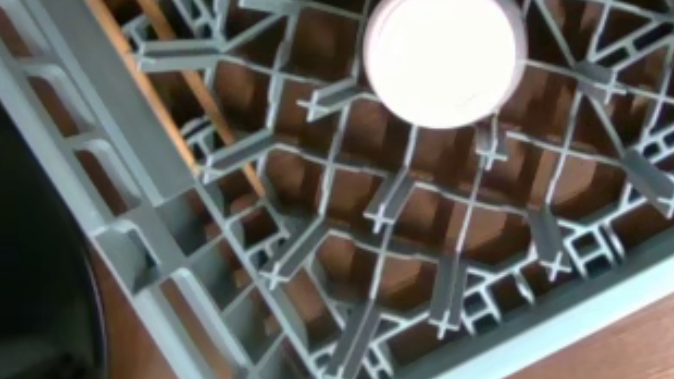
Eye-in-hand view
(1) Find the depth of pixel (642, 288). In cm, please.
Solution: 34.8
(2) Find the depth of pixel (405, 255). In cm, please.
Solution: 38.0
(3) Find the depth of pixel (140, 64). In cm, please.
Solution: 31.7
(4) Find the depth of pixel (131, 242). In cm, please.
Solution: 32.7
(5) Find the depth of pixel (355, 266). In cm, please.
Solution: 39.9
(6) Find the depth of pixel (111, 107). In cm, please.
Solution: 35.8
